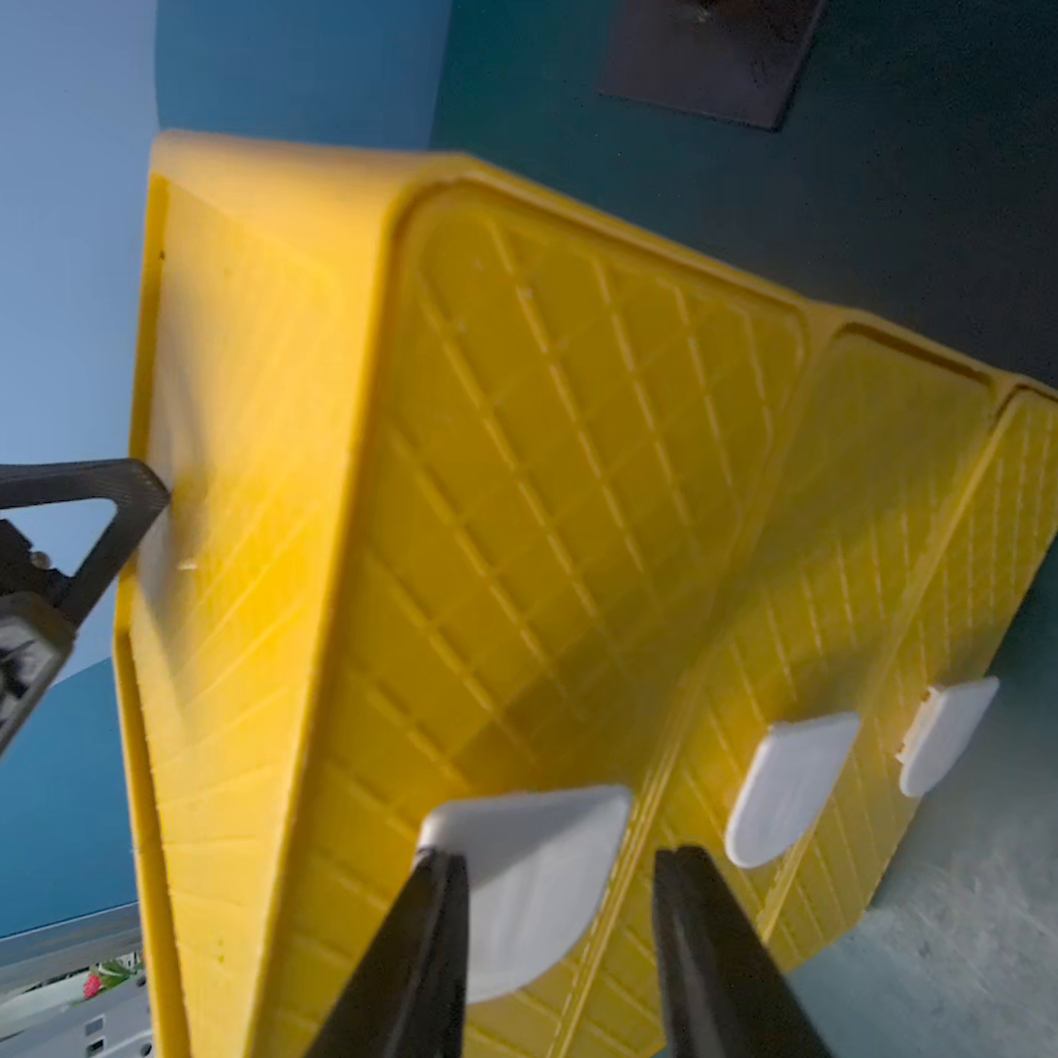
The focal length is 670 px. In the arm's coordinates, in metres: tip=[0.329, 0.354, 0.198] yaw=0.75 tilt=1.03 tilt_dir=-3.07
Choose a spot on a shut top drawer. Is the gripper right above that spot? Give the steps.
Shut top drawer: at (570, 470)
Where the gripper would land: (1042, 742)
Offset right in the picture: about 0.011 m (as if seen from straight overhead; perspective puts the point's pixel left of the landing spot)
Offset up in the picture: about 0.056 m
Picture right, in the arm's axes = (cos(yaw), sin(yaw)) = (cos(0.75), sin(0.75)) = (0.732, 0.682)
Picture up, in the arm's axes = (-sin(yaw), cos(yaw)) = (-0.682, 0.732)
Move = offset right * picture right + offset up * picture up = 0.011 * (0.732, 0.682) + 0.056 * (-0.682, 0.732) = (-0.030, 0.048) m
New position = tip + move = (0.329, 0.354) + (-0.030, 0.048) = (0.299, 0.402) m
Length of the move = sqrt((-0.030)^2 + 0.048^2) = 0.057 m
Lined up (within 0.02 m)? 0.057 >= 0.02, so no
